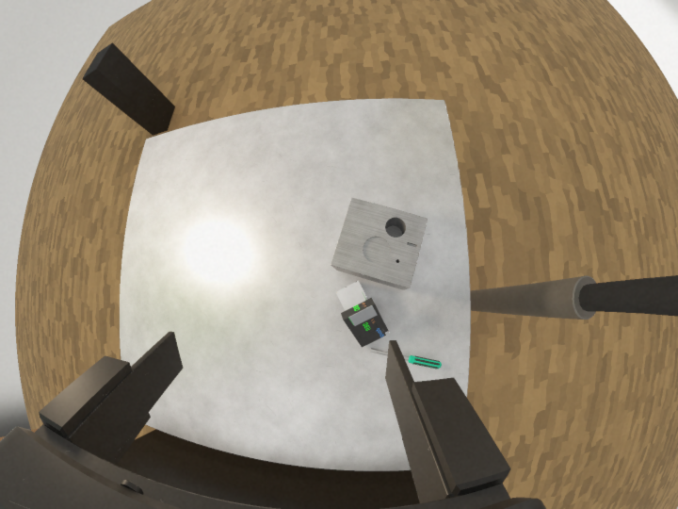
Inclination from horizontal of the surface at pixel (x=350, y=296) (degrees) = 0°
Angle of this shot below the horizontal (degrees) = 79°
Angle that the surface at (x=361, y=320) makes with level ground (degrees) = 43°
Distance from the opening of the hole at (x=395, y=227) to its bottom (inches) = 2in
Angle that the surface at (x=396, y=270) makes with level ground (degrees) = 0°
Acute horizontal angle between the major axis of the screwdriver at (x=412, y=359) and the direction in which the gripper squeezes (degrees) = 15°
